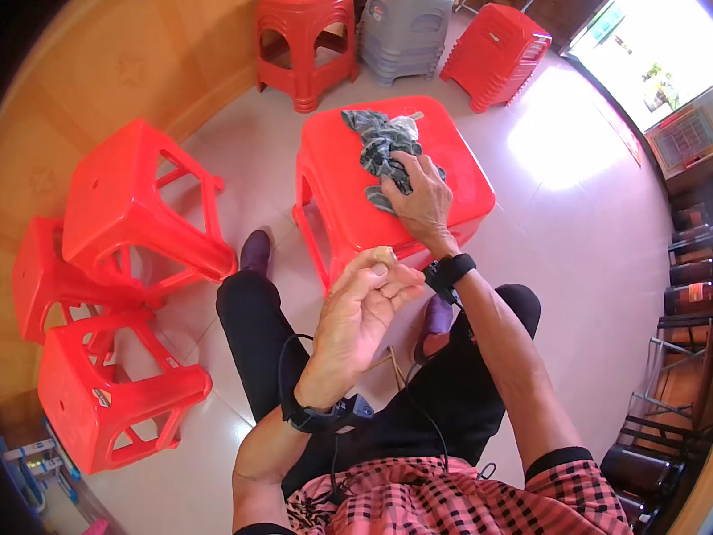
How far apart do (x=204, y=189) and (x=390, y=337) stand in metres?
0.720

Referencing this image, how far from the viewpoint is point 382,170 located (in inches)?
14.27

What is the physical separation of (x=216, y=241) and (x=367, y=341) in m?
0.612

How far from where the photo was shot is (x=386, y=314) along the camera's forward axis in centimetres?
27.6

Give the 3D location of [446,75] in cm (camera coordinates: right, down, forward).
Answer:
(40.5, -93.1, 103.4)

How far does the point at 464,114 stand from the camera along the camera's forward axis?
1104 mm

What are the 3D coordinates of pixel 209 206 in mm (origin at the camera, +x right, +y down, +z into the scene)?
(-422, -178, 694)

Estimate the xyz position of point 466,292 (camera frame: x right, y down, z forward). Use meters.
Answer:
(0.141, 0.032, 0.333)

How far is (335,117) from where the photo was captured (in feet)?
1.394

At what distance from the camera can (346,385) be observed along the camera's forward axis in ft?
0.815

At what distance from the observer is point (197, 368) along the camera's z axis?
0.678 metres

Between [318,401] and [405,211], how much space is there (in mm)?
259

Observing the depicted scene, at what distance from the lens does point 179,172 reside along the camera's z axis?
0.636 meters

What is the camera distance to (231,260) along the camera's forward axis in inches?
29.70

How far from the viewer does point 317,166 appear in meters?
0.417
